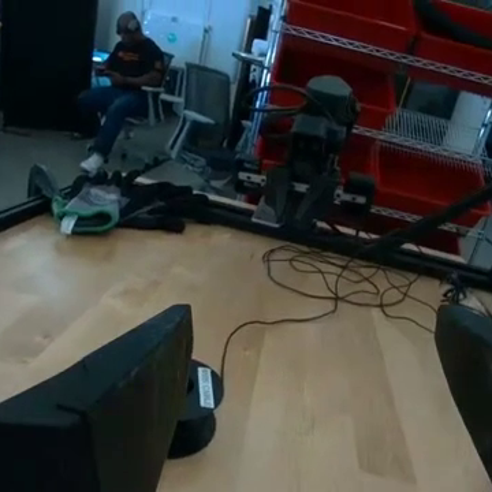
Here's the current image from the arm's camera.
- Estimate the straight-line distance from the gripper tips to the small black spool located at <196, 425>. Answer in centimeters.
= 21.2
